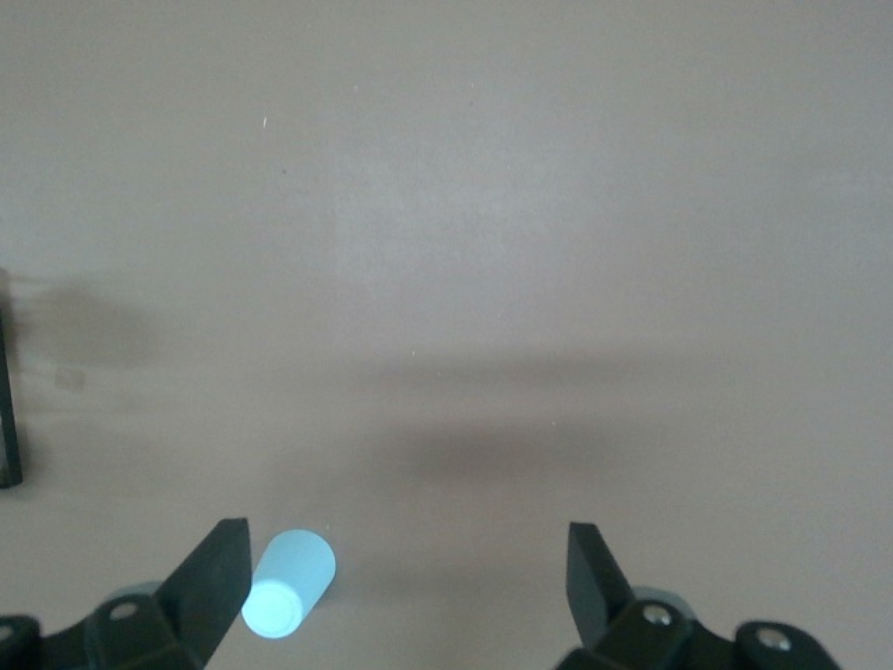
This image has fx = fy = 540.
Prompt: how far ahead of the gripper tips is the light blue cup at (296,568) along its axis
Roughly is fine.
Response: Approximately 32 cm

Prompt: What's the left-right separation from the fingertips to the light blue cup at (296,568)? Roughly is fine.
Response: 13 cm to the left

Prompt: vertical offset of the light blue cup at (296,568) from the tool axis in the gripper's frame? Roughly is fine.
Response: 19 cm down

